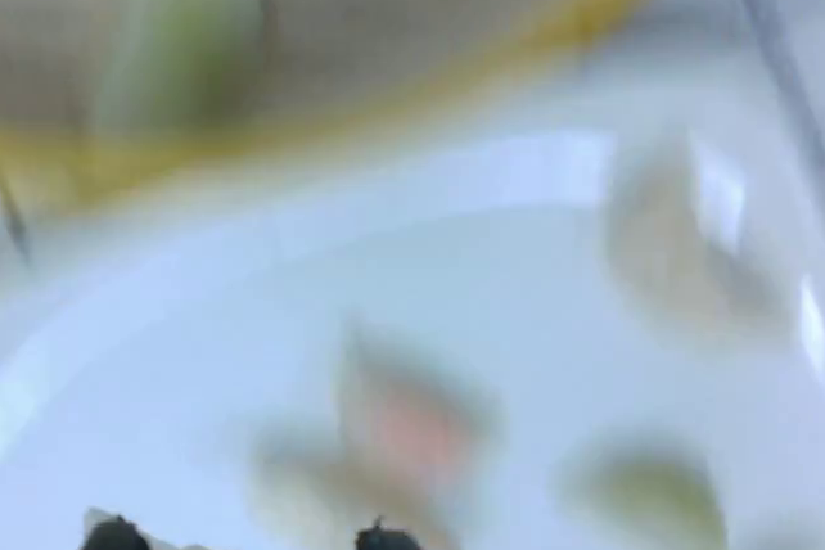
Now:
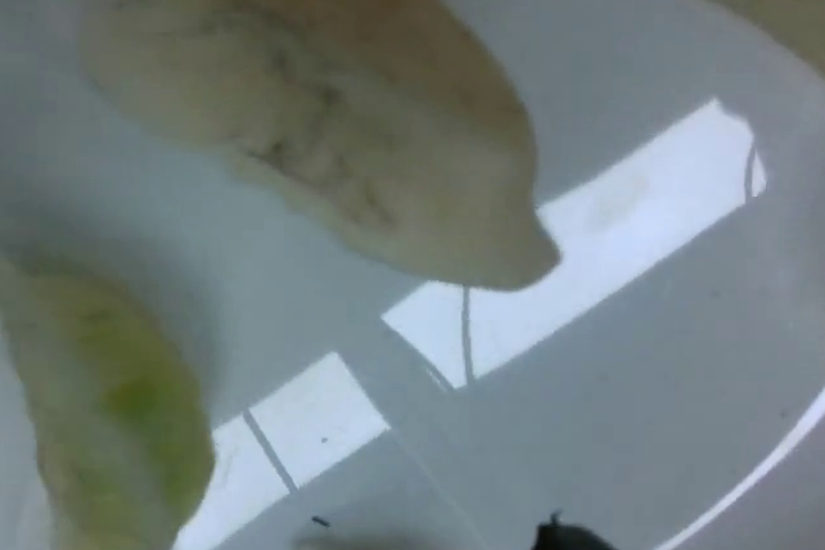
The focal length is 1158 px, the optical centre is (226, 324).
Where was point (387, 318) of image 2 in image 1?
out of view
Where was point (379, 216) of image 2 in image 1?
out of view
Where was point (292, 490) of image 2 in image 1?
out of view
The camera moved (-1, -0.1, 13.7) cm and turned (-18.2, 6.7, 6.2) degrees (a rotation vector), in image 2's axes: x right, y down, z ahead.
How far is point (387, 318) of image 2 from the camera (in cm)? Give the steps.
In image 1: out of view, so can't triangulate
Depth by eye ≈ 17.8 cm
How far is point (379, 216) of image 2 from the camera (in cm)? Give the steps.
In image 1: out of view, so can't triangulate
Depth by eye ≈ 14.9 cm
